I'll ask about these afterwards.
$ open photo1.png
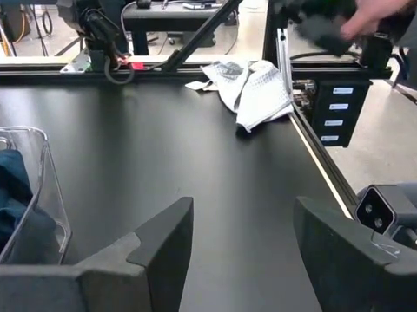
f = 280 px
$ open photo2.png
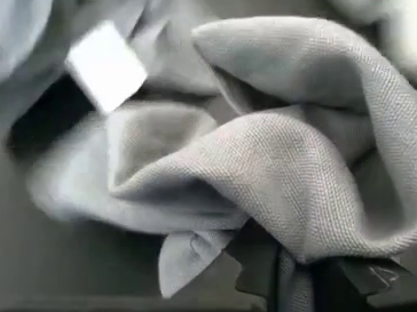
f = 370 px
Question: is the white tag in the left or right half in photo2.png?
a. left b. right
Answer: a. left

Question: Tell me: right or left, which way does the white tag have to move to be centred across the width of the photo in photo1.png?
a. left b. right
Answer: a. left

